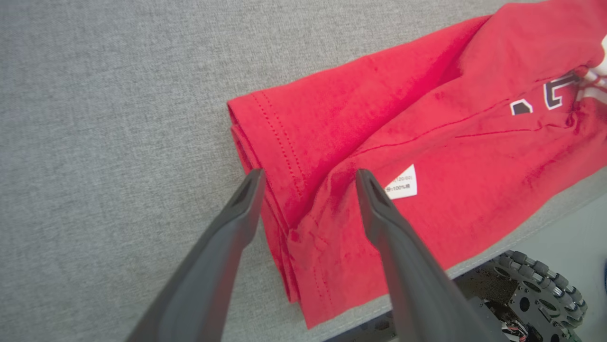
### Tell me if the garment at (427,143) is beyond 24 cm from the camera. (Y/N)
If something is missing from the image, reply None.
N

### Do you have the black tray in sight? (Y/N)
N

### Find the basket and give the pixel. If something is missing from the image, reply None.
None

